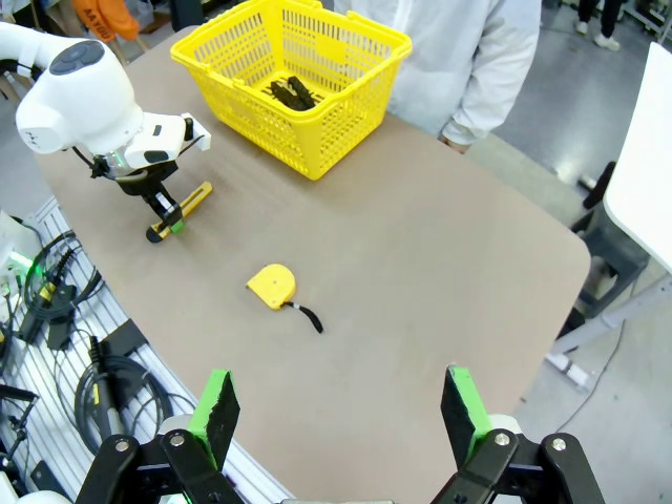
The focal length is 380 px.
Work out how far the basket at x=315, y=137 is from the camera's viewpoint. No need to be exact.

Close to 512 mm.

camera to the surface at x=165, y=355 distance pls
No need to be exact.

Its depth is about 516 mm.

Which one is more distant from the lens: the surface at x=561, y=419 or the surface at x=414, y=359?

The more distant is the surface at x=561, y=419.

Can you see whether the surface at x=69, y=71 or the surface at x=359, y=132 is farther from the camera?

The surface at x=359, y=132 is the more distant one.

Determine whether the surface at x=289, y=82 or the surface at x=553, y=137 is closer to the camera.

Should be the surface at x=289, y=82.

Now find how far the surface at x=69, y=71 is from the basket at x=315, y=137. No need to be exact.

About 332 mm, straight-line.

